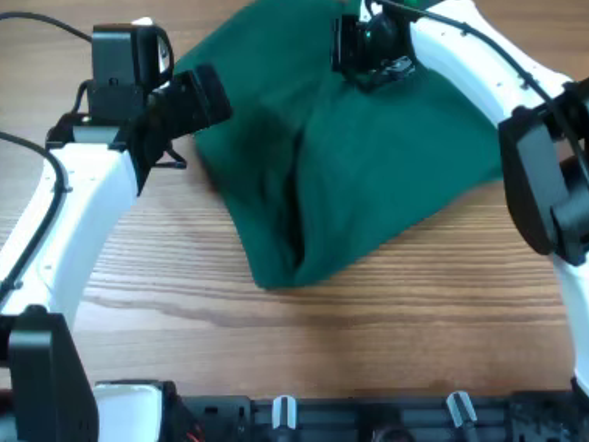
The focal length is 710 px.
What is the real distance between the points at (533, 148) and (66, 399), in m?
0.362
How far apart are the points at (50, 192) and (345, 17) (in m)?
0.446
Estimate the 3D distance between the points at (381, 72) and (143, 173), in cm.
35.9
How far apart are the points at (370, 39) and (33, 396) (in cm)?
53.5
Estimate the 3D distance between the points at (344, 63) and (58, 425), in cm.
54.0
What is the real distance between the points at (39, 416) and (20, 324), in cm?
5.5
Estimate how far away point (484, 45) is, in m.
0.619
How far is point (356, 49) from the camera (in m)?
0.863
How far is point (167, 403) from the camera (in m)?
0.694
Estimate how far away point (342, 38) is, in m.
0.859
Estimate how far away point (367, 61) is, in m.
0.864
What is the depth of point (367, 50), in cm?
84.3
